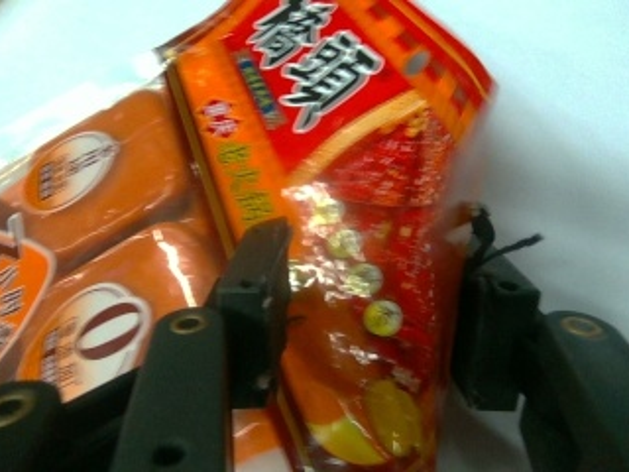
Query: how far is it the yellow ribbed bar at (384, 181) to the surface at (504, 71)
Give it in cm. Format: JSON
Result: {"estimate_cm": null}
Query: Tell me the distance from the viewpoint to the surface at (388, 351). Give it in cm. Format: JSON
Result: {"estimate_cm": 9.7}
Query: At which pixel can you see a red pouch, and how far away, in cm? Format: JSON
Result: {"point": [362, 197], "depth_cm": 11.7}
